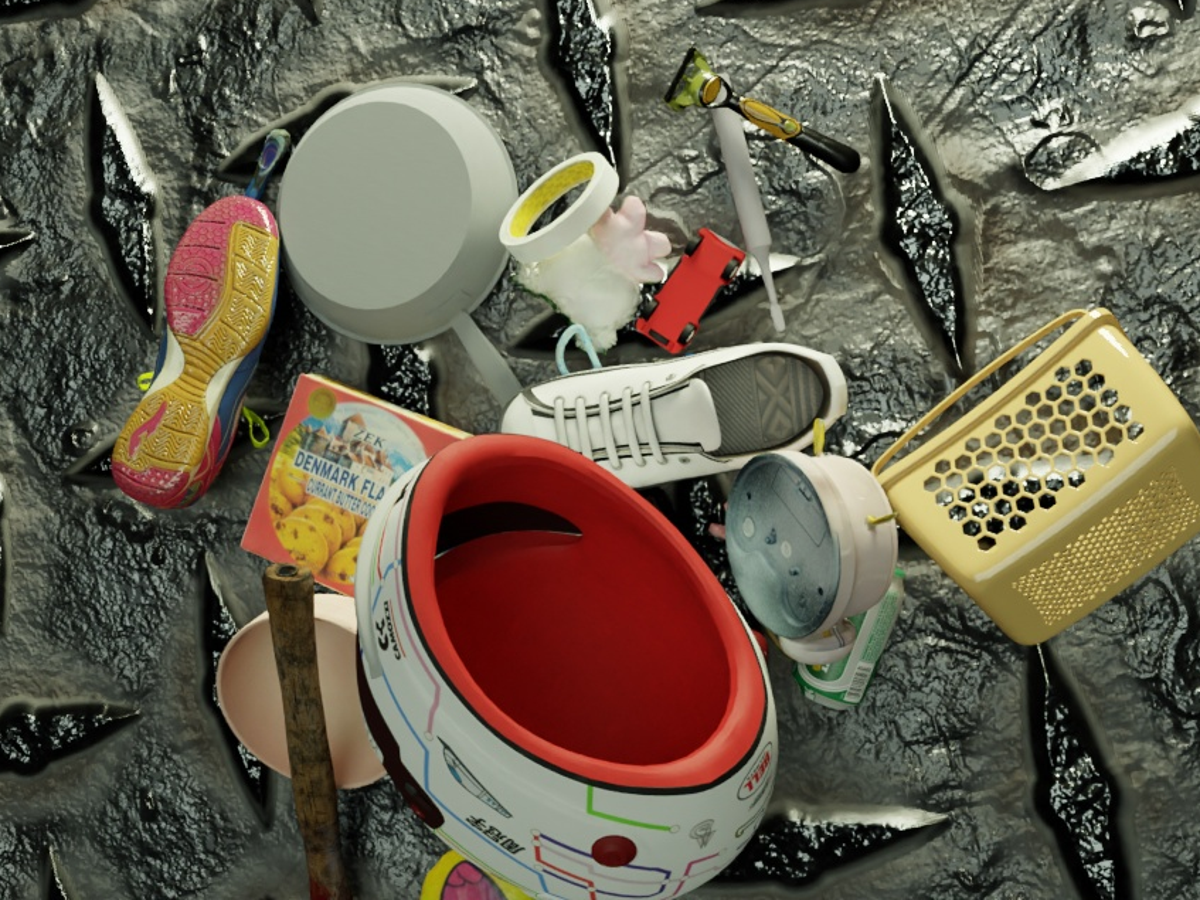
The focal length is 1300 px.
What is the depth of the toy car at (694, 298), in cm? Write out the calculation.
Opposite edges: (726, 239), (654, 344)
Actual span: about 9.0 cm
Apparent span = sqrt((726 - 654)^2 + (344 - 239)^2) = 127 px
Depth = focal length * actual span / apparent span = 1300 * 9.0 / 127 = 92.1 cm
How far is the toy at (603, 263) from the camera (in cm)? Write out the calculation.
Opposite edges: (645, 207), (559, 311)
Actual span: about 9.7 cm
Apparent span = sqrt((645 - 559)^2 + (311 - 207)^2) = 135 px
Depth = focal length * actual span / apparent span = 1300 * 9.7 / 135 = 93.4 cm
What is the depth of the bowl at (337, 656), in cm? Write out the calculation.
Opposite edges: (335, 593), (337, 787)
Actual span: about 14.3 cm
Apparent span = sqrt((337 - 335)^2 + (787 - 593)^2) = 194 px
Depth = focal length * actual span / apparent span = 1300 * 14.3 / 194 = 95.8 cm
